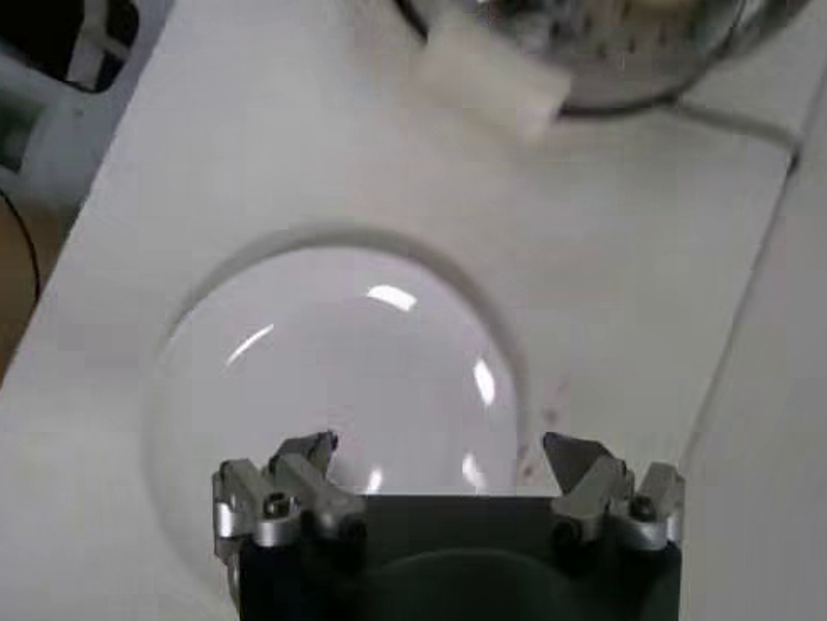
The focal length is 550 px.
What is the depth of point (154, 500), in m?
0.431
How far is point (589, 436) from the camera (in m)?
0.528
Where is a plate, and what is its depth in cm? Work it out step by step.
Pixel: (340, 372)
Edges: (164, 411), (500, 354)
Size in the image = √((500 - 164)² + (411 - 354)²) = 341 px
Actual size ≈ 28.2 cm
Depth = focal length · actual size / size in the image = 550 · 28.2 / 341 = 45.5 cm
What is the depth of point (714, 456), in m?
0.540
